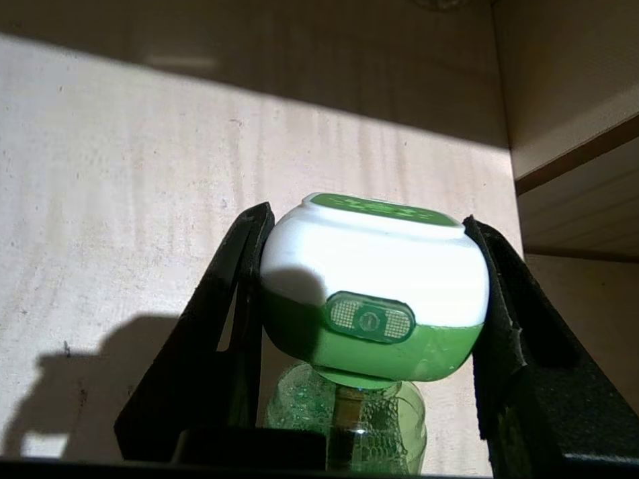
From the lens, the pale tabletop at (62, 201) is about 16.7cm away.
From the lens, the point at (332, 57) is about 23.6cm away.
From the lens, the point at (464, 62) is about 26.3cm away.
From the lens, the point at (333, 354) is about 8.9cm away.
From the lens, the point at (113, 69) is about 19.3cm away.
